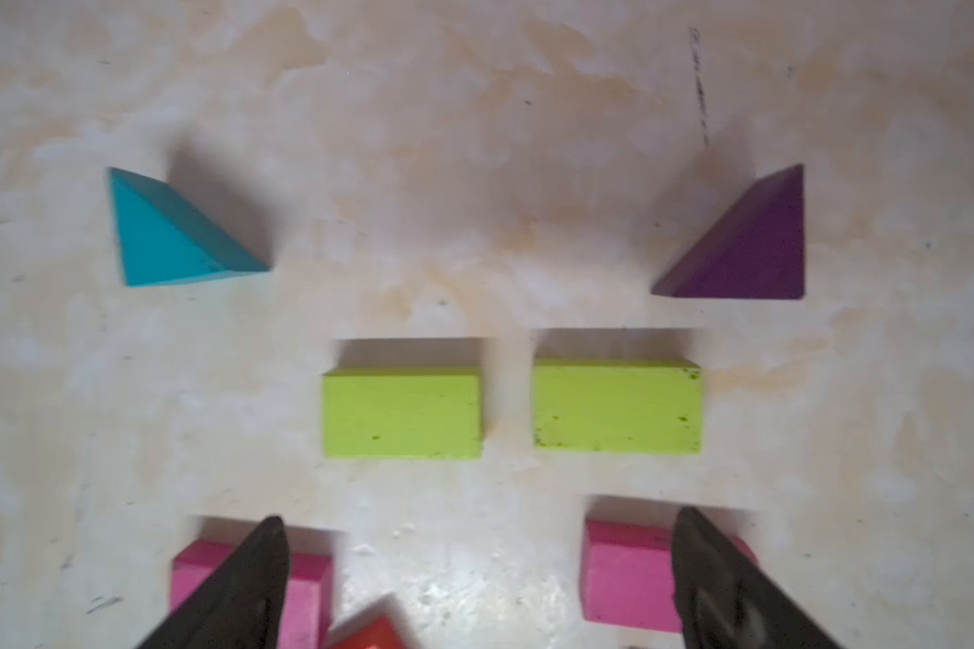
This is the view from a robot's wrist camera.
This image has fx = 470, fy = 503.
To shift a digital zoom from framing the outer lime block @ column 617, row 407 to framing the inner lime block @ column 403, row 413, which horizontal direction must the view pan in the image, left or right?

left

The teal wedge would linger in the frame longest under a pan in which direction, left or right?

left

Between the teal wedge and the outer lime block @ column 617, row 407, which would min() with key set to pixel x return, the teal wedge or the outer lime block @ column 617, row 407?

the teal wedge

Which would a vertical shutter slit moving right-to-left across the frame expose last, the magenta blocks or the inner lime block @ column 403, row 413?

the inner lime block

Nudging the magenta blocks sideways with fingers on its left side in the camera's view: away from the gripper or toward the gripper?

away from the gripper

